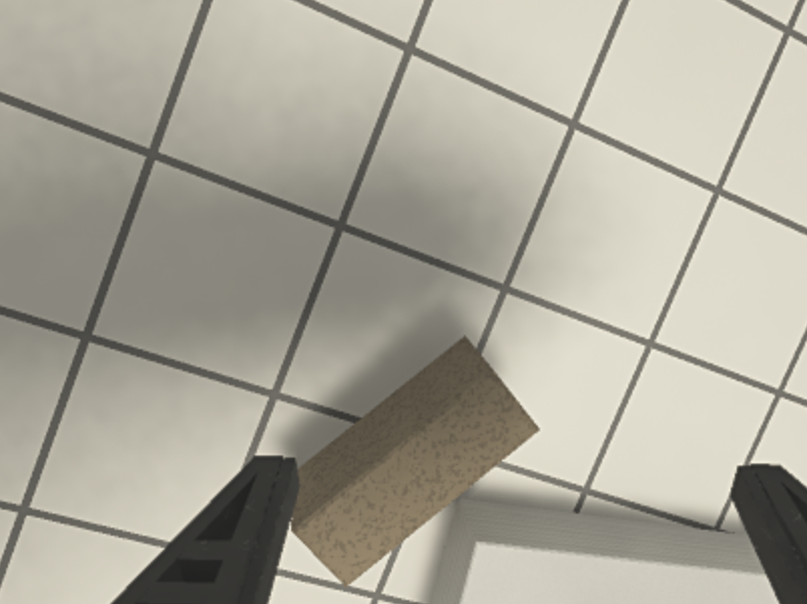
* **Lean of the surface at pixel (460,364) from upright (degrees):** 0
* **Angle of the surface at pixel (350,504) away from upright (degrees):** 89
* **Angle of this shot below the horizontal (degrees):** 75
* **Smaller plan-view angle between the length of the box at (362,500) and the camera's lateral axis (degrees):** 38
